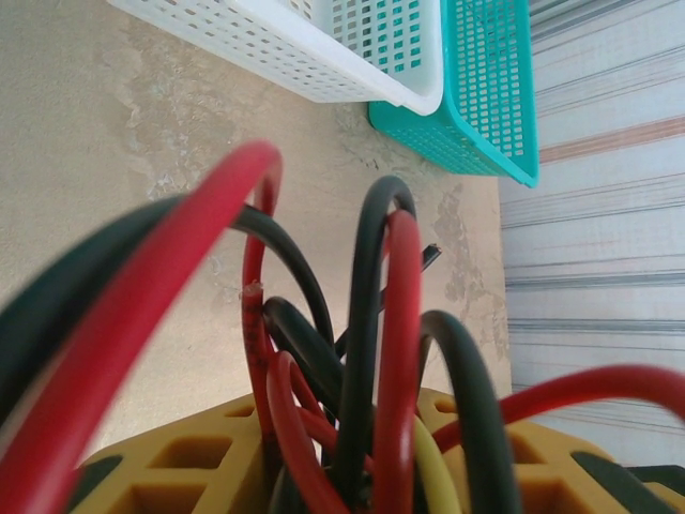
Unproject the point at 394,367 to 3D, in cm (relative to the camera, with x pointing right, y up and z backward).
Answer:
(0.8, -1.5, -5.6)

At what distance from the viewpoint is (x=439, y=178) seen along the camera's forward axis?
0.55 m

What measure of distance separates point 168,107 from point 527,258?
2.187 feet

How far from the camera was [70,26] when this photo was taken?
22.6 centimetres

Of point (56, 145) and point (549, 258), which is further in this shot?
point (549, 258)

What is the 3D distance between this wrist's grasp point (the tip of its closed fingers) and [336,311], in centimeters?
27.8

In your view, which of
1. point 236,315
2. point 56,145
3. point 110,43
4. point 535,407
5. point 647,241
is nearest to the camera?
point 535,407

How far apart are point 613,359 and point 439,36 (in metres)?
0.59

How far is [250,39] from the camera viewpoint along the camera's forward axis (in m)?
0.25

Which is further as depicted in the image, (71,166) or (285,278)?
(285,278)

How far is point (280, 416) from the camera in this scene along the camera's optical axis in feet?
0.23

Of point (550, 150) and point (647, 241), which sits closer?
point (647, 241)

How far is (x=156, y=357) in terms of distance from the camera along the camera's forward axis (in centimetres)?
24.7

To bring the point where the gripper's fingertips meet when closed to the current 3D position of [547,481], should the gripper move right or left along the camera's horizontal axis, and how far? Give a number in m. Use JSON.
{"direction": "right", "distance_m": 0.028}

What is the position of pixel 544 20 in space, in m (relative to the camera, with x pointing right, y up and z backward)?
(0.373, 0.422, -0.746)

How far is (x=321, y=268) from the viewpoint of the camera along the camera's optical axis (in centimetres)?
36.2

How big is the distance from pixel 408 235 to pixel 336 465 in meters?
0.04

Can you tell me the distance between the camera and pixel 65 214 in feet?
0.71

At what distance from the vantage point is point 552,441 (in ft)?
0.22

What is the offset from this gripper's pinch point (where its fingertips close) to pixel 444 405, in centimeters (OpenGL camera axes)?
(2.0, 0.5, 1.2)

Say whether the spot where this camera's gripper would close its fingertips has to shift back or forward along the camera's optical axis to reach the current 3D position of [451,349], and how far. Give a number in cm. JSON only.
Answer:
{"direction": "back", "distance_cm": 3.7}

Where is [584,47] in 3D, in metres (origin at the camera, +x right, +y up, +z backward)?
(0.423, 0.354, -0.706)

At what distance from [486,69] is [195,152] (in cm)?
46.1

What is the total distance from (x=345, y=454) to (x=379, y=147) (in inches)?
16.21

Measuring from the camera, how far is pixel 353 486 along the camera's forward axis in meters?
0.06

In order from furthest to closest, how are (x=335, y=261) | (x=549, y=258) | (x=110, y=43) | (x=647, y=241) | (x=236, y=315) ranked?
(x=549, y=258)
(x=647, y=241)
(x=335, y=261)
(x=236, y=315)
(x=110, y=43)

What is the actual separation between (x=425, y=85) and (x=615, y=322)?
0.55 metres
